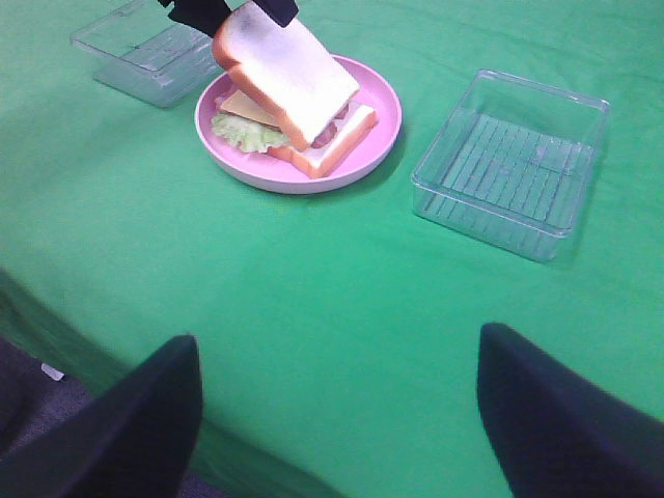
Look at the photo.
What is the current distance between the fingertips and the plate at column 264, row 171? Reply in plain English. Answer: Around 38.6 centimeters to the plate at column 264, row 171.
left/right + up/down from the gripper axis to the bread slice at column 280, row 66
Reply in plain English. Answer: Translate 3.8 centimeters to the left and 4.3 centimeters up.
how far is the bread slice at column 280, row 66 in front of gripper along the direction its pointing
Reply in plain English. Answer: That'd be 38.9 centimeters.
